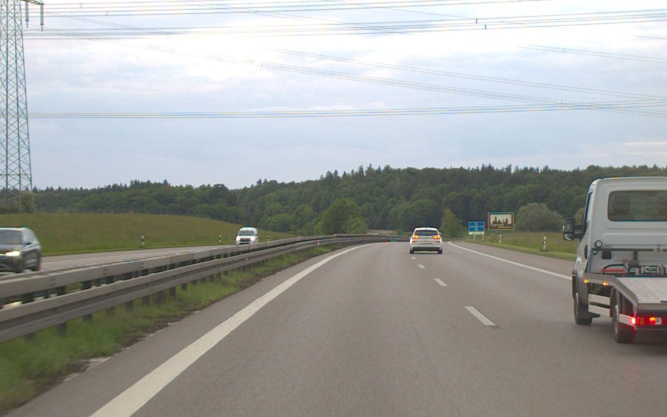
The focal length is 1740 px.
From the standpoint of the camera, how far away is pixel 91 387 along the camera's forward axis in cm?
1582

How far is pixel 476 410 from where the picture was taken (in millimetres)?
14117

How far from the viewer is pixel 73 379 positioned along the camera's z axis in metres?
16.6

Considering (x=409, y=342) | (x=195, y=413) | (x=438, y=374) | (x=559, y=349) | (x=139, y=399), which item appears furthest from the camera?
(x=409, y=342)

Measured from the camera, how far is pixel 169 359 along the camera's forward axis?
19.0m

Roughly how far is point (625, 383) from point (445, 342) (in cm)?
553

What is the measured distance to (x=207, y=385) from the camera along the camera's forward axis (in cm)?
1612

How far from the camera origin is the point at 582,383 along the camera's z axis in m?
16.5

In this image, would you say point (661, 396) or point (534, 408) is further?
point (661, 396)

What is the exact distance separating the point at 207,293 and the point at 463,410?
19.8m

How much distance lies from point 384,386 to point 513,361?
3.25 meters

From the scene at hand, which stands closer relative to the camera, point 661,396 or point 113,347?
point 661,396

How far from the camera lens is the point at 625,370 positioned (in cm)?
1802

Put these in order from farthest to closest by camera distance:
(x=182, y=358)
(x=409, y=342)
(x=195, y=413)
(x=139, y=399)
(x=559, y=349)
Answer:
1. (x=409, y=342)
2. (x=559, y=349)
3. (x=182, y=358)
4. (x=139, y=399)
5. (x=195, y=413)

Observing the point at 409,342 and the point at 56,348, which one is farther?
the point at 409,342

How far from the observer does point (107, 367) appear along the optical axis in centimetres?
1826

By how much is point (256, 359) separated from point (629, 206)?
6.78 meters

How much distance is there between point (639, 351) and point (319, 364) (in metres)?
4.39

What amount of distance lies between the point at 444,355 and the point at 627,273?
4.48 m

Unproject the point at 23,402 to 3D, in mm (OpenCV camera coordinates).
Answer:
(-2519, 1567, 14146)

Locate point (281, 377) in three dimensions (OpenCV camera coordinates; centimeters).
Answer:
(-51, 164, 1693)

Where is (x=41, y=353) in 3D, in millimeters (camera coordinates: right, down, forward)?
(-2923, 1446, 17415)

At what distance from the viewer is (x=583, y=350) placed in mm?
20536
